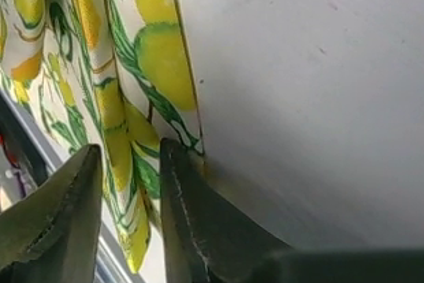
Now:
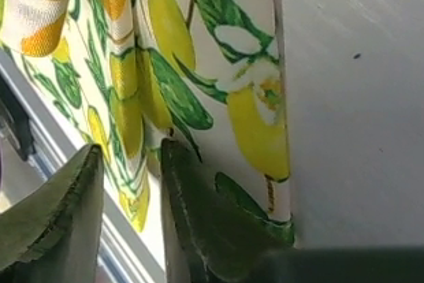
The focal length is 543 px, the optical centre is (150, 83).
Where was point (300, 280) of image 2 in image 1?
on the gripper
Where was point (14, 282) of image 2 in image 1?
on the gripper
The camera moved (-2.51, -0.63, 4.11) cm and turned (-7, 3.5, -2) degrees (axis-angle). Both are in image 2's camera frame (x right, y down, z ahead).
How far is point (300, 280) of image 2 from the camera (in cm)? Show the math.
Match in image 1: it moves with the camera, so can't triangulate
Estimated depth ≈ 3.3 cm
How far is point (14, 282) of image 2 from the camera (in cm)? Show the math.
Match in image 1: it moves with the camera, so can't triangulate
Estimated depth ≈ 6.4 cm
